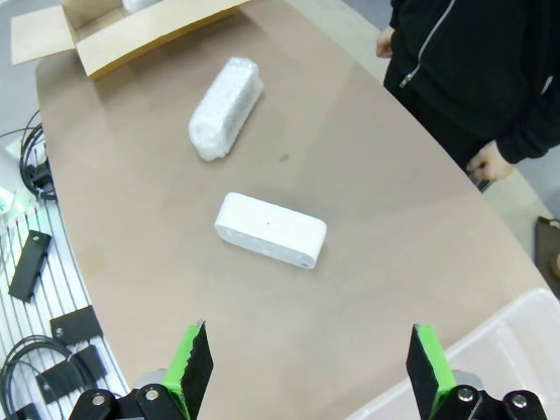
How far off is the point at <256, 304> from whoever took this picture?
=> About 18.3 in.
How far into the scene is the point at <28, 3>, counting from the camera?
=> About 98.0 in.
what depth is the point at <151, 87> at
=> About 25.3 in.
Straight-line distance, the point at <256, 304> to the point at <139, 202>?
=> About 9.4 in.
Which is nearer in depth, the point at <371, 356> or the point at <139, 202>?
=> The point at <371, 356>.
